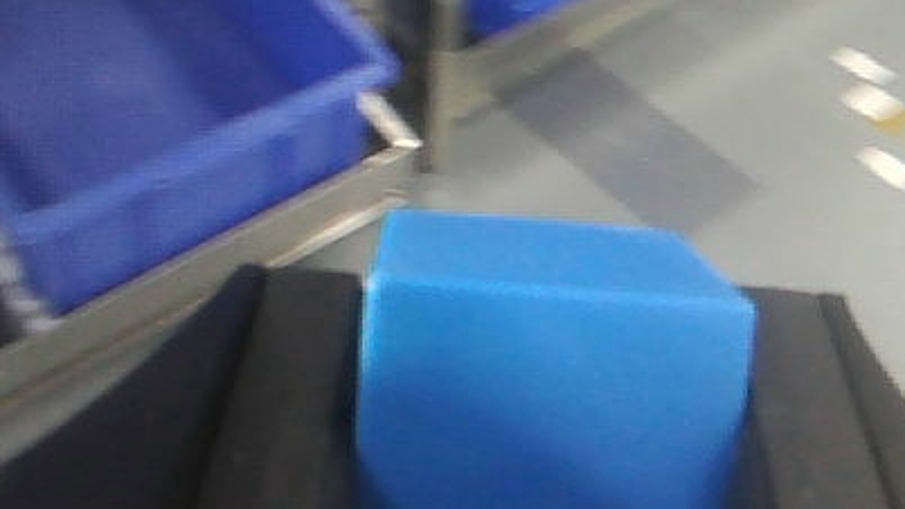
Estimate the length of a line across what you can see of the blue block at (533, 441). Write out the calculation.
Real size ≈ 3.4 cm
Opposite edges: (358, 429), (733, 455)
Size in the image = √((733 − 358)² + (455 − 429)²) = 376 px
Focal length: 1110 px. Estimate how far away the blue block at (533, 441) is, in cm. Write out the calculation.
Distance from the camera = focal length × real size / size in the image = 1110 × 3.4 / 376 = 10.0 cm
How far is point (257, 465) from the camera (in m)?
0.08
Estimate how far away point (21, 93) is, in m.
1.19
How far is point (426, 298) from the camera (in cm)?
9.7
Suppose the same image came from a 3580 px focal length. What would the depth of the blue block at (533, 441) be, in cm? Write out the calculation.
Distance from the camera = focal length × real size / size in the image = 3580 × 3.4 / 376 = 32.4 cm
